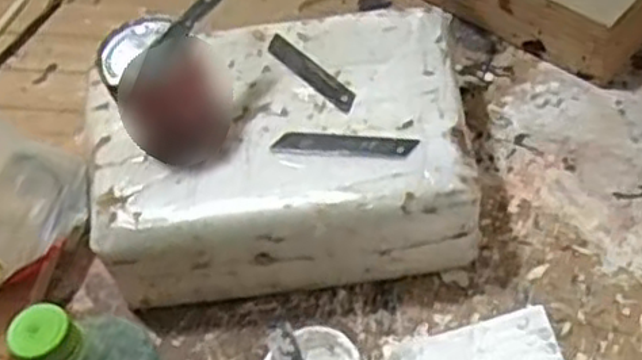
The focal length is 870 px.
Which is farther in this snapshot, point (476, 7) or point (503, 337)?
point (476, 7)

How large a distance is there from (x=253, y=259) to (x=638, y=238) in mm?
282

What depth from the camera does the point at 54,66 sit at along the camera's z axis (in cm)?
79.7

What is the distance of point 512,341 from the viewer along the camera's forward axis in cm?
59.6

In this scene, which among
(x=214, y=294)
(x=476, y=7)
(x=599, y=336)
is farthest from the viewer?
(x=476, y=7)

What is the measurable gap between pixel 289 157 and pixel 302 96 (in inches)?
2.19

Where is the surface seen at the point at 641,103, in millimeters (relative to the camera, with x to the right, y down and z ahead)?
(266, -64, 697)

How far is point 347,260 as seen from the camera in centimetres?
61.6

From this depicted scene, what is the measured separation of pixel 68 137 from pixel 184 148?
16.7 centimetres

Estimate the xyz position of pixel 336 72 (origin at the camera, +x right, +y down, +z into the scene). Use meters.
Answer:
(0.012, -0.080, 0.646)

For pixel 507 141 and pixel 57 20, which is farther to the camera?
pixel 57 20

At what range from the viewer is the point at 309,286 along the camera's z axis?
0.642 metres

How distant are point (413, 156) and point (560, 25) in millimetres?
210

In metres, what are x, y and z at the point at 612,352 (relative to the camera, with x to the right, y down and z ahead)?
(0.200, 0.118, 0.578)

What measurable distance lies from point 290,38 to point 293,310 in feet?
0.685

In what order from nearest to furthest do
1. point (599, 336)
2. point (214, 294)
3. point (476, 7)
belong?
1. point (599, 336)
2. point (214, 294)
3. point (476, 7)

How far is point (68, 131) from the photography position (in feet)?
2.436

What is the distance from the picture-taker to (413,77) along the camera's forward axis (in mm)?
629

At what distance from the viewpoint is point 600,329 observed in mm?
590

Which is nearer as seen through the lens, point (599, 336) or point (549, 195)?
point (599, 336)

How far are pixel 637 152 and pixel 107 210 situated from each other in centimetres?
40.3

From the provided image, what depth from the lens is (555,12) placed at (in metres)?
0.698

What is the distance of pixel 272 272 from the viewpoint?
24.53 inches
